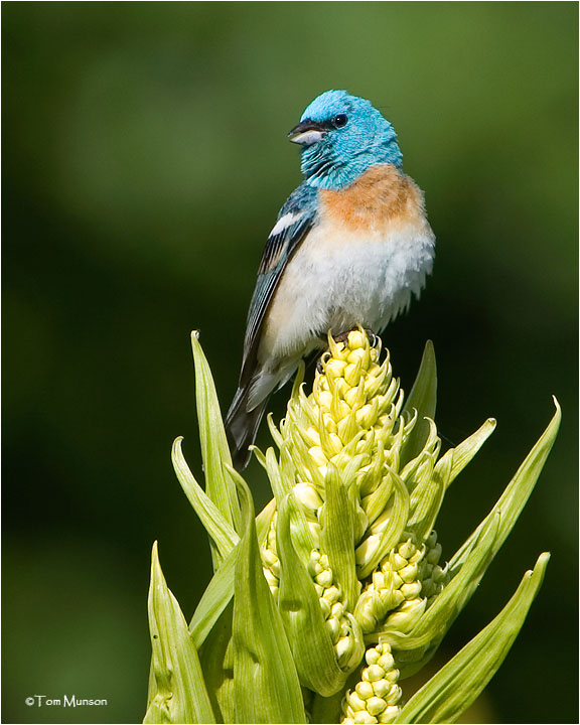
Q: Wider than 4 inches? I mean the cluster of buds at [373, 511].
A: nope
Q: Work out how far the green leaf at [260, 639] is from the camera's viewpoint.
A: 16.1 inches
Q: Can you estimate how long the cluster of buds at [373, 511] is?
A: 5.2 inches
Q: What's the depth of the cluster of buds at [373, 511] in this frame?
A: 17.2 inches
